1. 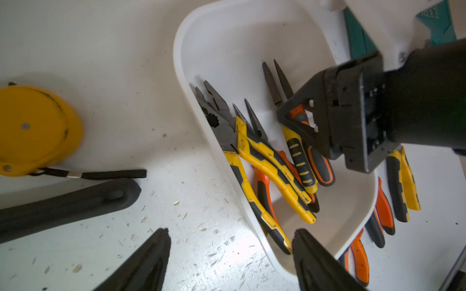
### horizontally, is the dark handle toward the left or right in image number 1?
left

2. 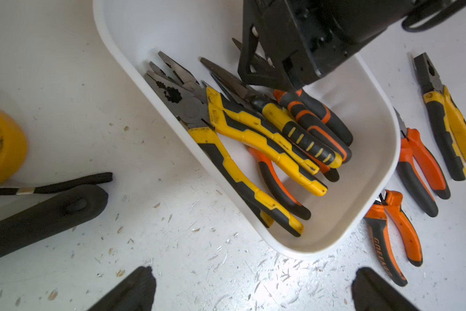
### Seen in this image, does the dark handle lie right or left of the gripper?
left

